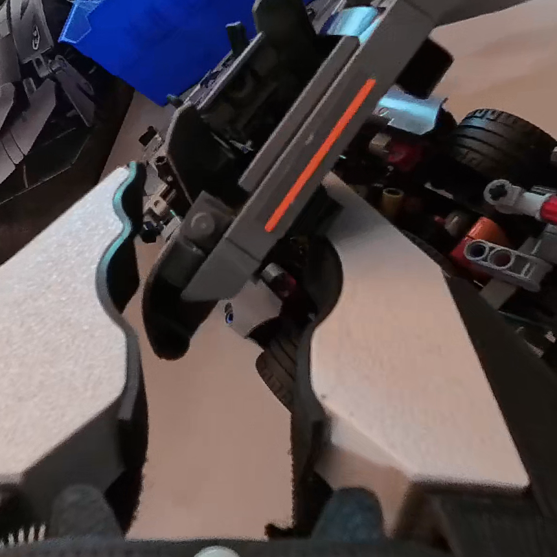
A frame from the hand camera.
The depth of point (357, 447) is 70 mm.
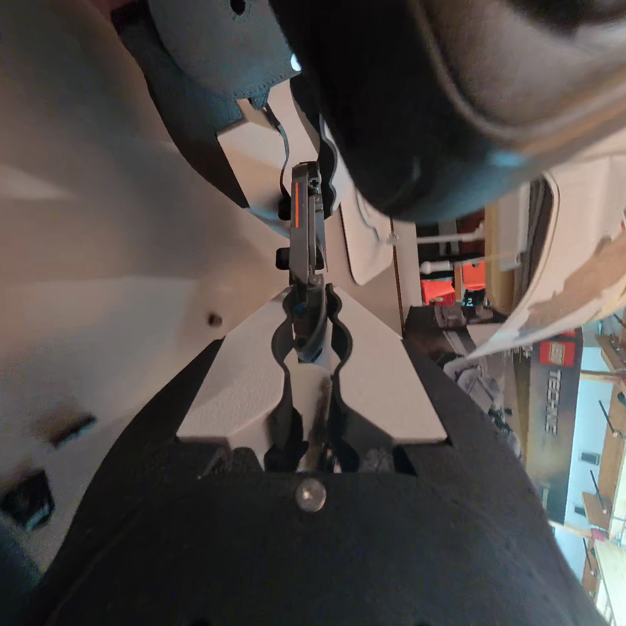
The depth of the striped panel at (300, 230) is 118 mm.
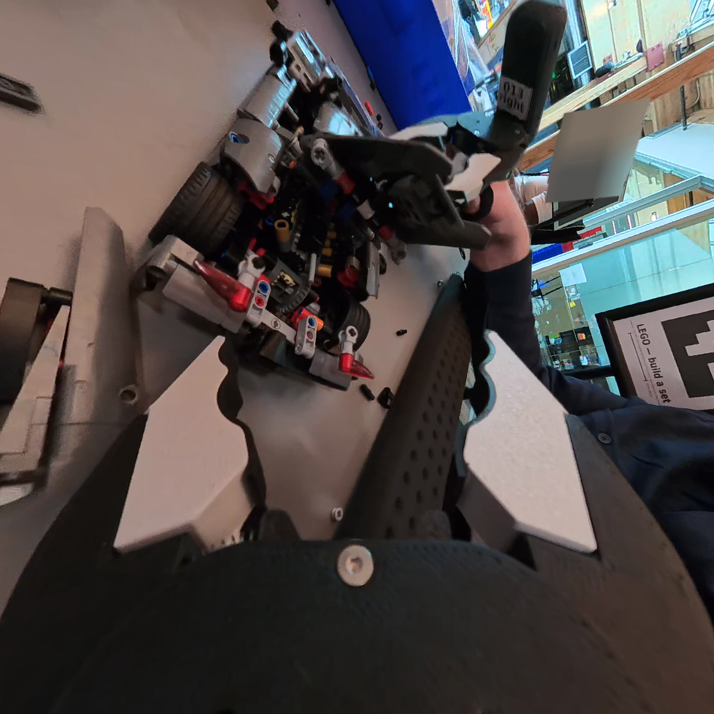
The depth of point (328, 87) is 182 mm.
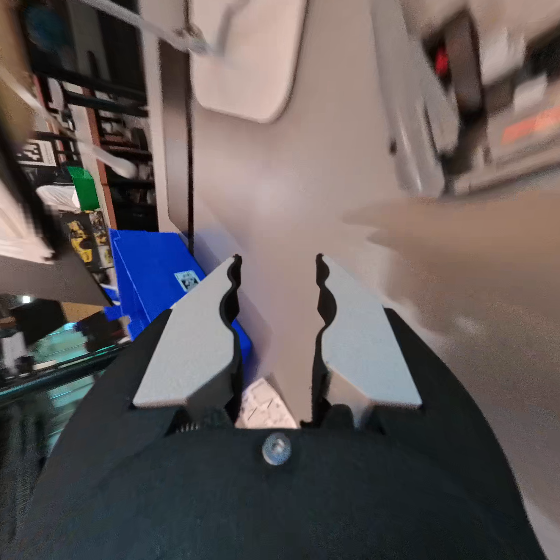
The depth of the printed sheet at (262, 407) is 327 mm.
